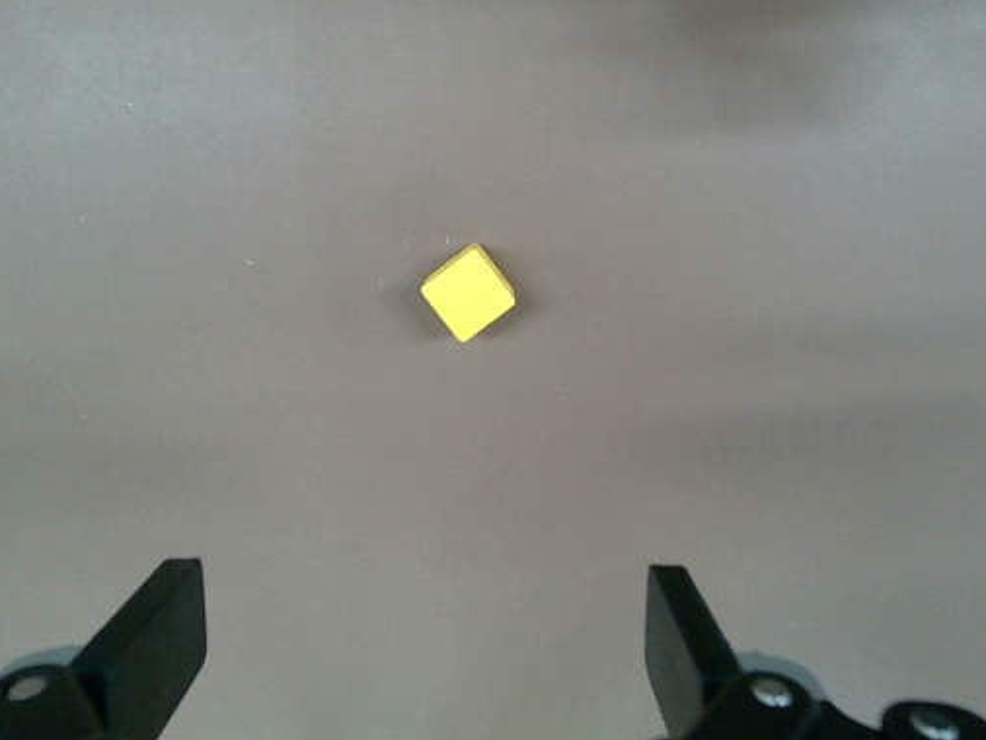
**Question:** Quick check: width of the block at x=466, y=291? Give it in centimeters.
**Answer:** The block at x=466, y=291: about 5.2 centimeters.

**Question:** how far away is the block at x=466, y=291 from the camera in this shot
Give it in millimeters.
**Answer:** 529 millimeters or so.

